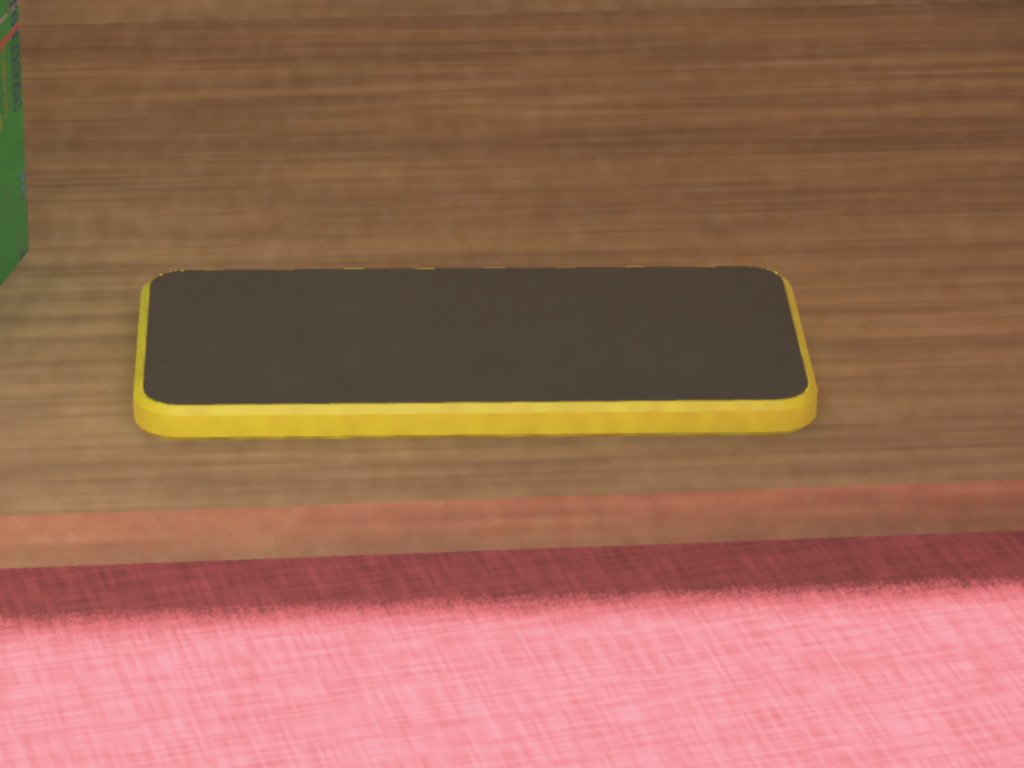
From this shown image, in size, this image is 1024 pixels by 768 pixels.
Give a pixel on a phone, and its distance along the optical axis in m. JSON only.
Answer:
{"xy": [471, 353], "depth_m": 0.888}

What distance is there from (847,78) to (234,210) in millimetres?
173

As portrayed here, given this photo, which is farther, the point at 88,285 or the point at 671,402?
the point at 88,285

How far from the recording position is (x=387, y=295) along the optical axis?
0.913m

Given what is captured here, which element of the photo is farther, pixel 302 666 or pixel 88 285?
pixel 88 285

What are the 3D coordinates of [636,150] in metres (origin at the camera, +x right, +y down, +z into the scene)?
(0.030, -0.057, 1.007)

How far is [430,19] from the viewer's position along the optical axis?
1.081 metres

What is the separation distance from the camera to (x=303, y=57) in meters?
1.057

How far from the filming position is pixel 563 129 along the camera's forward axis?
3.339ft

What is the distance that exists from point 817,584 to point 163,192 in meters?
0.218

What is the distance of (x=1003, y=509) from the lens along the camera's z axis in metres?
0.860

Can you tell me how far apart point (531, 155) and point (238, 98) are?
0.262ft

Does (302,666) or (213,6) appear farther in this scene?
(213,6)

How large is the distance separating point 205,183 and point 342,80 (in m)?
0.071

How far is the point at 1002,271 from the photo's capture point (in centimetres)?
94.8

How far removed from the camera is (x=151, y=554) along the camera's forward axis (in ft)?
2.771

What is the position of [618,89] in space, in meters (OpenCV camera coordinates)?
(0.027, -0.074, 1.041)

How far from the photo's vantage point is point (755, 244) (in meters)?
0.959
